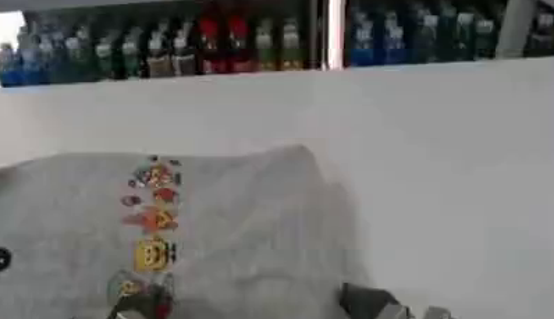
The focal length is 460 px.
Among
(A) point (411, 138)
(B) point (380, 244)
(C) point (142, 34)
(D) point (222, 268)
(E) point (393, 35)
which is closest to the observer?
(D) point (222, 268)

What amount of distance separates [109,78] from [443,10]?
35.74 inches

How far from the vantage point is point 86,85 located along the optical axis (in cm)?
47.0

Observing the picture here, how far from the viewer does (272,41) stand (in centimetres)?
126.0

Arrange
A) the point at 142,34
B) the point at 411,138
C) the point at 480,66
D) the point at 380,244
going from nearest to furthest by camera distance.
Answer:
the point at 380,244, the point at 411,138, the point at 480,66, the point at 142,34

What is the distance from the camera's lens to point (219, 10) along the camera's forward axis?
1.386m

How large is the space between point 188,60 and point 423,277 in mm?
1087

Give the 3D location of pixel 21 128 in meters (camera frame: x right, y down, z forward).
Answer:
(-0.230, -0.028, 0.402)

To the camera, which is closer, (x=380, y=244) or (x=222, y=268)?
(x=222, y=268)

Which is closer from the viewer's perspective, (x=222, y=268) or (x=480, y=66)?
(x=222, y=268)

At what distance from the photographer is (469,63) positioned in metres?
0.475

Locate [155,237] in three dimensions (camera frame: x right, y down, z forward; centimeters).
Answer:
(-6.6, 4.2, 24.2)

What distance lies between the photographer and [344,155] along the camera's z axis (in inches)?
13.66

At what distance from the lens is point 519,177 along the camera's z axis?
0.318 m

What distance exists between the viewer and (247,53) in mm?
1243

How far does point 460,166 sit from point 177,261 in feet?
0.691

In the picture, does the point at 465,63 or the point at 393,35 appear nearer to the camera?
the point at 465,63

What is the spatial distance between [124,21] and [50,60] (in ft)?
0.911

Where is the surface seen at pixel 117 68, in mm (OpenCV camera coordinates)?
(-443, -249, 1276)

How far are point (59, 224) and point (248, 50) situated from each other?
1.044m

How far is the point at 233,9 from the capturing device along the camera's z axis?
4.547ft

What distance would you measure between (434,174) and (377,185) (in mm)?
42

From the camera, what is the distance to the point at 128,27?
4.520 ft
